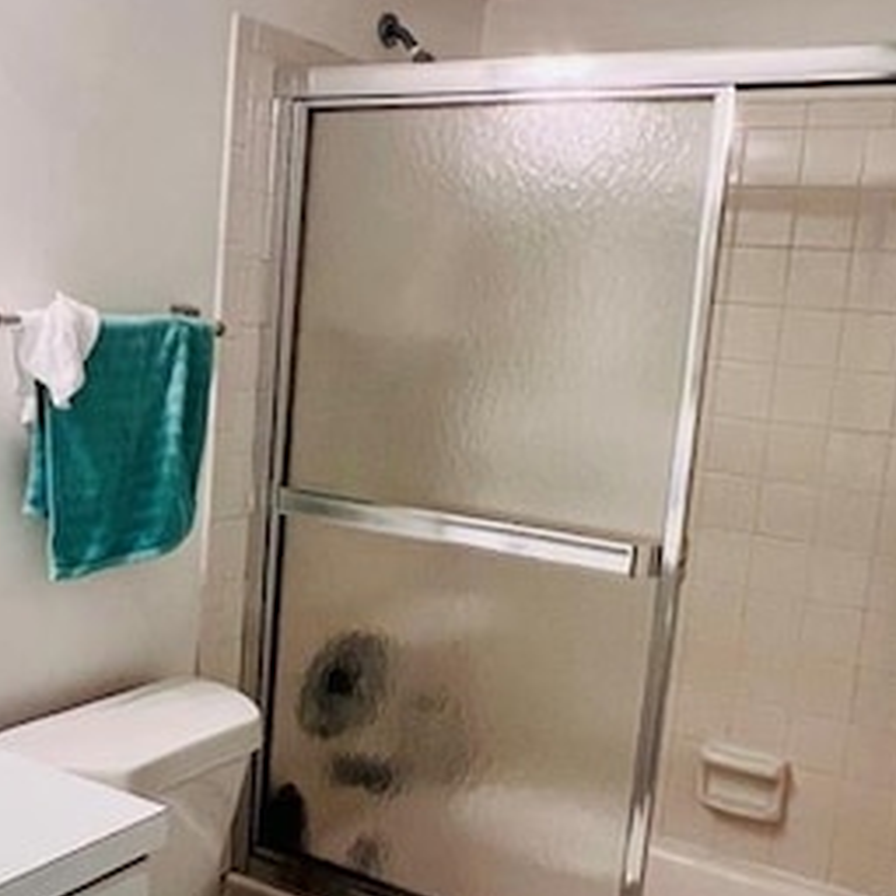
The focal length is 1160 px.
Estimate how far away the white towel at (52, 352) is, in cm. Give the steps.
Edge pixels: (59, 295), (59, 408)
Physical size: about 16.2 cm
Size in pixels = 408 - 295 = 113 px
Depth = focal length * physical size / size in pixels = 1160 * 16.2 / 113 = 166.3 cm
